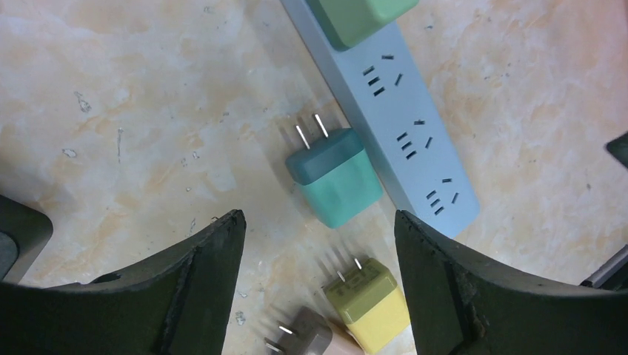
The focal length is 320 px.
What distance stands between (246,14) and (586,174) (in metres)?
0.315

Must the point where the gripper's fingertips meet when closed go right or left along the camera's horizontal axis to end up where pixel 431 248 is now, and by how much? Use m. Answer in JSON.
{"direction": "right", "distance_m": 0.036}

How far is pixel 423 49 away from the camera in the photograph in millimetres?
215

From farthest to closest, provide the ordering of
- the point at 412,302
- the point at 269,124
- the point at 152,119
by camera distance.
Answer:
the point at 269,124
the point at 152,119
the point at 412,302

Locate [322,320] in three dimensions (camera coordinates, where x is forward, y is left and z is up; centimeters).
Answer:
(19.4, -0.2, -8.7)

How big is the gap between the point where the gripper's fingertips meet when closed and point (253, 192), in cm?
5.6

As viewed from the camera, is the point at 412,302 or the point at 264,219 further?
the point at 264,219

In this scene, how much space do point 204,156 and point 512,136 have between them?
9.05 inches

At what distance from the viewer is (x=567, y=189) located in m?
0.279

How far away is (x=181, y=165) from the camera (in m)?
0.173

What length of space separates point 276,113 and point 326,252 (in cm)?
9.4

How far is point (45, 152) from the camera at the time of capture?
15.3 cm

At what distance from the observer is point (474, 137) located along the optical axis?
0.238 meters

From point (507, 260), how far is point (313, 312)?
17.3 centimetres

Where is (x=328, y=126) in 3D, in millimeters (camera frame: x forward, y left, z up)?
(199, -6, 32)

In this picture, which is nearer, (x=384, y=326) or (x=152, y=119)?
(x=152, y=119)

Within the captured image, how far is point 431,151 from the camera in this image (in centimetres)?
19.3

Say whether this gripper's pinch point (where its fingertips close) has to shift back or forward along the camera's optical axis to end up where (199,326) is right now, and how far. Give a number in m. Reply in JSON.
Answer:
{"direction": "back", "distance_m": 0.056}

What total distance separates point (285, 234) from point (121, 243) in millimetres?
89

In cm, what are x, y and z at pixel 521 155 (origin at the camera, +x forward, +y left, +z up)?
(25.6, -16.4, 1.8)

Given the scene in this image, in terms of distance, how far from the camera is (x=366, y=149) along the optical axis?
0.198 metres

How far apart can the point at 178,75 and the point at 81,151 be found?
0.061 m

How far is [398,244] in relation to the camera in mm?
143

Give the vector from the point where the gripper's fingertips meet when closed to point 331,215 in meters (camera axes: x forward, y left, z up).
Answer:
(0.030, -0.007, -0.002)

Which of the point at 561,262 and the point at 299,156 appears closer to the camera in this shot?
the point at 299,156

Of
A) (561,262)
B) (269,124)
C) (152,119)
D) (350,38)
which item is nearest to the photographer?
(350,38)

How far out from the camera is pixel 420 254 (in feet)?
0.374
